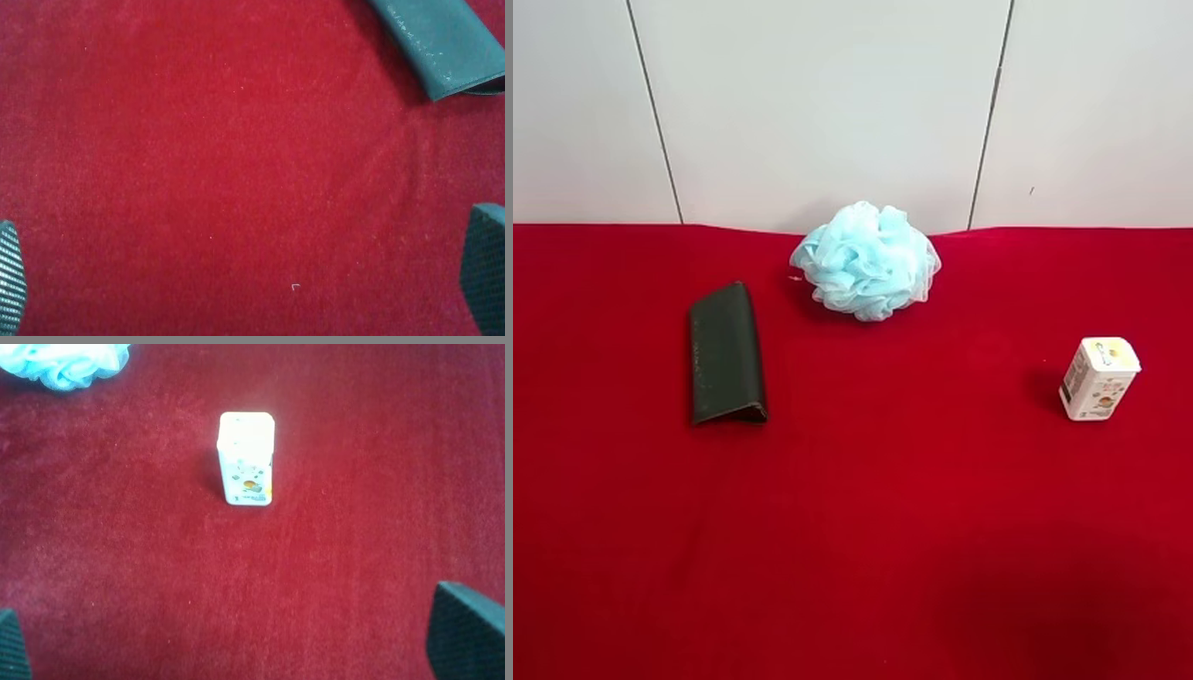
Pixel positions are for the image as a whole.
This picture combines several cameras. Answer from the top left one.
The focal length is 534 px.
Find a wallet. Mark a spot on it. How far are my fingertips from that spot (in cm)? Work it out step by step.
Where the fingertips would meet: at (242, 251), depth ≈ 12.0 cm
Wallet: at (426, 14), depth ≈ 44.5 cm
Ahead = object depth − fingertip depth = 44.5 − 12.0 = 32.5 cm
Right of the fingertips ≈ 16.1 cm
Down from the fingertips ≈ -12.0 cm
Total distance = √(ahead² + right² + down²) = √(32.5² + 16.1² + (-12.0)²) = 38.2 cm
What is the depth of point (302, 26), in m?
0.485
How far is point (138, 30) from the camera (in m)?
0.482
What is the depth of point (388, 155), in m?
0.411
